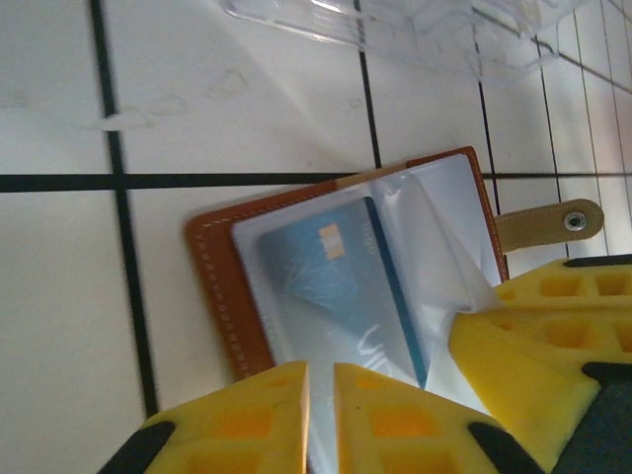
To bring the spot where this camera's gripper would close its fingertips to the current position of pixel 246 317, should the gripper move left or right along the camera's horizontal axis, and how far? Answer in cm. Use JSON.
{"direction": "left", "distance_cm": 2.1}

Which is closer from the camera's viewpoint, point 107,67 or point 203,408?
point 203,408

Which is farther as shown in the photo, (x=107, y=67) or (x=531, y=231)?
(x=531, y=231)

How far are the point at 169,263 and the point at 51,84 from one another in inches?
1.97

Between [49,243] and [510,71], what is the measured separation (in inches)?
10.58

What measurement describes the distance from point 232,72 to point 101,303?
0.254ft

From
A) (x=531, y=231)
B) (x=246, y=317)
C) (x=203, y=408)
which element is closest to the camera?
(x=203, y=408)

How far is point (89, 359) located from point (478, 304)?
0.102 meters

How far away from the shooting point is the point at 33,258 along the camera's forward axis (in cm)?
8.5

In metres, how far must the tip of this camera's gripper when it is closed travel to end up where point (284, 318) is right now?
0.029

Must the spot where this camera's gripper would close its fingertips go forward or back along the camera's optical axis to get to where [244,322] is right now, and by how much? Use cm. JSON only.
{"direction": "forward", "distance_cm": 1.9}

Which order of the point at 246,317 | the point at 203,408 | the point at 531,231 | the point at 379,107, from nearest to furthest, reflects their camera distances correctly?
the point at 203,408, the point at 246,317, the point at 379,107, the point at 531,231

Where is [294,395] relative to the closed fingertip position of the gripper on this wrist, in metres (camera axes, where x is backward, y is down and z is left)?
(0.020, -0.005, 0.005)

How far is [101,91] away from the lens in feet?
0.318

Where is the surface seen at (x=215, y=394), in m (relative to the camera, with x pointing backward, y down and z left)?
(-0.074, 0.030, 0.019)

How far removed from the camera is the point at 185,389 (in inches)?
4.07

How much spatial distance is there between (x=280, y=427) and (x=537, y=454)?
2.67 inches

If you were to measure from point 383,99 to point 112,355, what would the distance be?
0.455 feet

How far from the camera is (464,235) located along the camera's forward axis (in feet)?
0.597

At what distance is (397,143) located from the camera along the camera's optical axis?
17.0 centimetres

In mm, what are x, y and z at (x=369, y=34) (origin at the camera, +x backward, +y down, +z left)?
(-163, -86, -23)

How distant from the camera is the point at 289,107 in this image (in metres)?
0.134

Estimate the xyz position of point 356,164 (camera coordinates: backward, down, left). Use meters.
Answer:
(-0.153, -0.029, -0.017)

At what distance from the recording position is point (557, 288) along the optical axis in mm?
113

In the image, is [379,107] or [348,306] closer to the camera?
[348,306]

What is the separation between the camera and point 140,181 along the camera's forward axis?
0.331 ft

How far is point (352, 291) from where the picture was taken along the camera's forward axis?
13.3 cm
